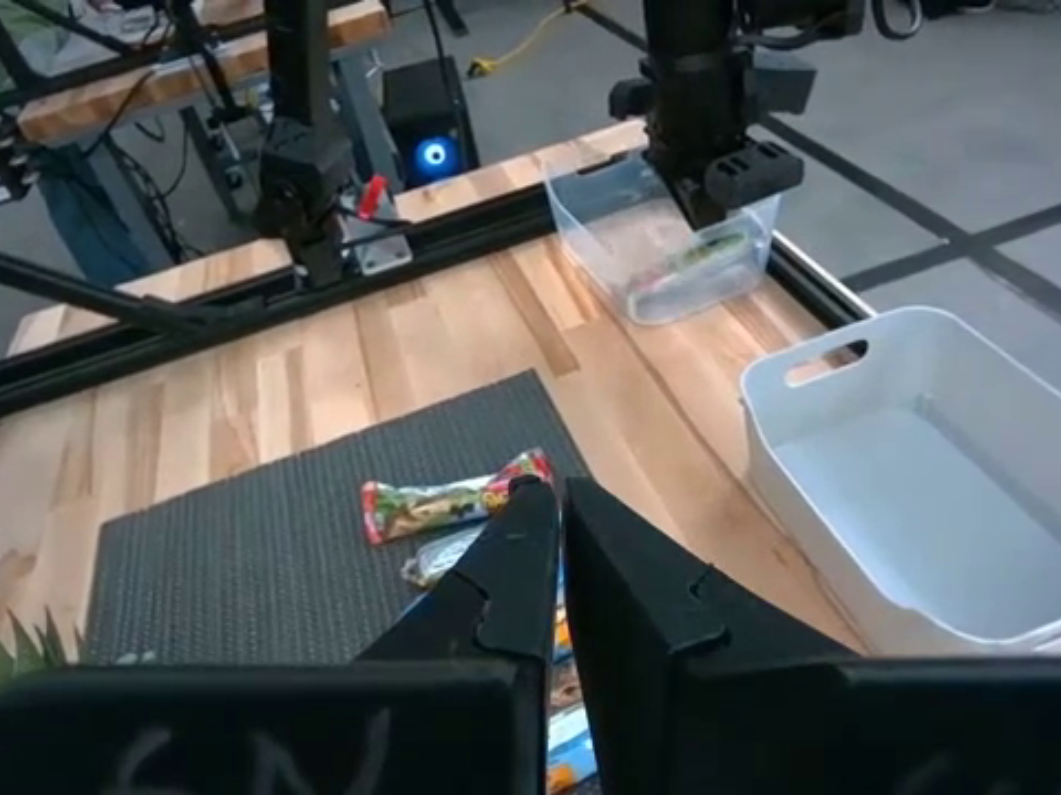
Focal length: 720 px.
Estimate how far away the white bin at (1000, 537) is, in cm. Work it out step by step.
Real size ~ 16.6 cm
Edge pixels: (861, 632), (1044, 383)
Apparent size = sqrt((1044 - 861)**2 + (632 - 383)**2) = 309 px
Distance from the camera = focal length * real size / apparent size = 720 * 16.6 / 309 = 38.7 cm
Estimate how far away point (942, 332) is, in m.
0.429
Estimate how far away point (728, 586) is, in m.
0.072
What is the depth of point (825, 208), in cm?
215.3
